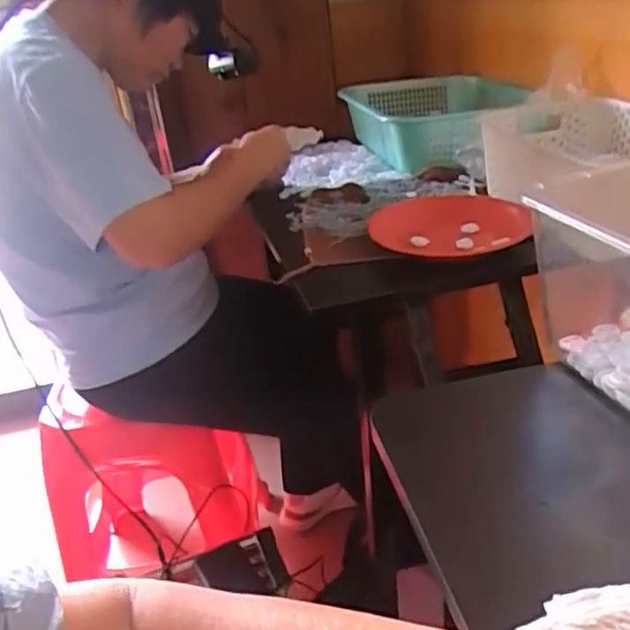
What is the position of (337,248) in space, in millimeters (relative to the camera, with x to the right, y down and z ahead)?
(27, -80, 790)

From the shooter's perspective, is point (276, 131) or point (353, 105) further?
point (353, 105)

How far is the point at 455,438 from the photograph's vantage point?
0.553 meters

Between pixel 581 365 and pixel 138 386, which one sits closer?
pixel 581 365

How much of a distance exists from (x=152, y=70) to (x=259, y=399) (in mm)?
474

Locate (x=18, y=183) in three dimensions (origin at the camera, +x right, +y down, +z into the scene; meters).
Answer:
(-0.352, -0.157, 0.780)

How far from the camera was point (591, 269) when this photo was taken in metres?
0.721

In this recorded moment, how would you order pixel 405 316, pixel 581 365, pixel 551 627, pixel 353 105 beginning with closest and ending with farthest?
pixel 551 627 < pixel 581 365 < pixel 405 316 < pixel 353 105

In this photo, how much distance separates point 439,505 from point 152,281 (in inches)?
19.16

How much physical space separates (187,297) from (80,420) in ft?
0.846

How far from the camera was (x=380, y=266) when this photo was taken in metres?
0.759

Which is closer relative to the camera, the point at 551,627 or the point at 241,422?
the point at 551,627

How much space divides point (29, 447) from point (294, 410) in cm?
117.7

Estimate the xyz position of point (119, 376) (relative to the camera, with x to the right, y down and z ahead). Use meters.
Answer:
(-0.275, 0.086, 0.922)

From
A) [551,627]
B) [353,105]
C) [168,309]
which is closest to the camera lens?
[551,627]

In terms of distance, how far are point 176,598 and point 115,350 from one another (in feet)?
1.993

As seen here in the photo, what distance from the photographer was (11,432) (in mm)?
1799

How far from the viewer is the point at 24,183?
77.7 centimetres

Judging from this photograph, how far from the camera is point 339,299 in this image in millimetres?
709

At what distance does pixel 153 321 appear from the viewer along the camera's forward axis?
35.18 inches

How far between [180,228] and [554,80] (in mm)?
590

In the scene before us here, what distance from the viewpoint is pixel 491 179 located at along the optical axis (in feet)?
3.016

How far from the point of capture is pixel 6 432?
180.1 centimetres
